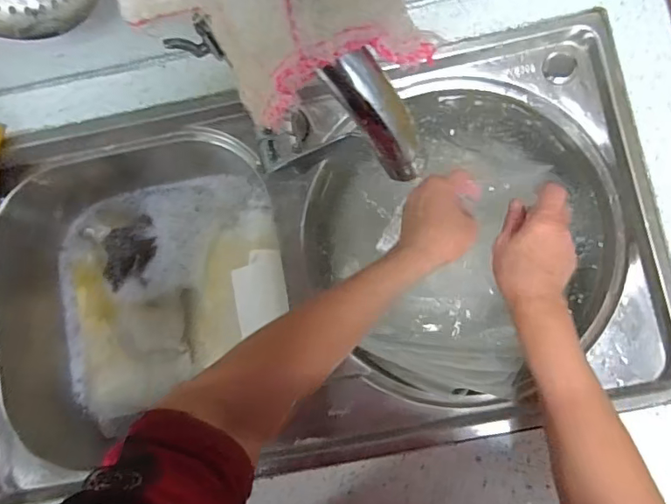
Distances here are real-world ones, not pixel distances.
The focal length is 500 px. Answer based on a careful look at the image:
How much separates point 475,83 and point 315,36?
412mm

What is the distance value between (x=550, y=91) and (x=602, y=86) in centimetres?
5.1

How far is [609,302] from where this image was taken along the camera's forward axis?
0.511 meters

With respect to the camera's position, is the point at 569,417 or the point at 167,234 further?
the point at 167,234

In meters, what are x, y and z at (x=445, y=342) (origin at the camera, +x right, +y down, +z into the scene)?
(0.122, 0.101, 0.543)

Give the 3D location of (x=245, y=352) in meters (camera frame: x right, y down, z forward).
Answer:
(-0.067, 0.077, 0.385)

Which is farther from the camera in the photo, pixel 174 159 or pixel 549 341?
pixel 174 159

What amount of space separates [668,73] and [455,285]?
308 mm

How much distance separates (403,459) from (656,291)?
0.307m

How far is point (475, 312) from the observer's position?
0.539 meters

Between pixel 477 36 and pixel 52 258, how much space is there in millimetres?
597

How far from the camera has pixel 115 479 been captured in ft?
0.920

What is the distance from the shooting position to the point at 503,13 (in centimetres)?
53.8

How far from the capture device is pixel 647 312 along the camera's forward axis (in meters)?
0.491

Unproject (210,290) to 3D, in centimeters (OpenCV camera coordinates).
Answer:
(-16.2, 5.2, 66.7)

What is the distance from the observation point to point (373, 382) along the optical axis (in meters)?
0.532

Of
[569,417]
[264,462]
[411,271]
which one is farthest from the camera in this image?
[264,462]

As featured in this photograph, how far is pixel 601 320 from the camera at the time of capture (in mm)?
509

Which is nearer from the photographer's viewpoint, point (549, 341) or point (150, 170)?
point (549, 341)

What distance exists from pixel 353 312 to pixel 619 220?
0.310 meters

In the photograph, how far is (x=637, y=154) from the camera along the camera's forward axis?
505mm

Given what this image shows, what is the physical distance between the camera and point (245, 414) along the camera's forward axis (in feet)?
1.213

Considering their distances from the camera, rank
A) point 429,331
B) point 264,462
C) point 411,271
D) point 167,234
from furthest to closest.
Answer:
1. point 167,234
2. point 429,331
3. point 264,462
4. point 411,271
